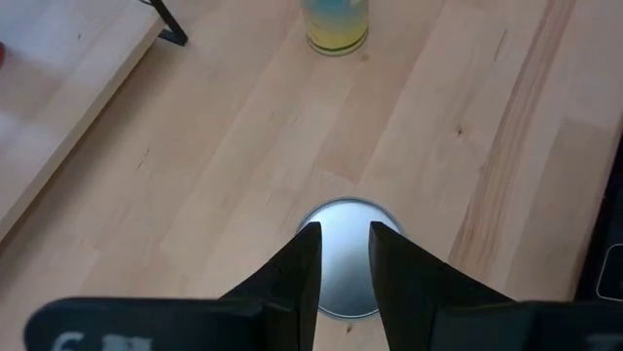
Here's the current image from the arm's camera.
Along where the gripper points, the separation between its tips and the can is 5.4 cm.
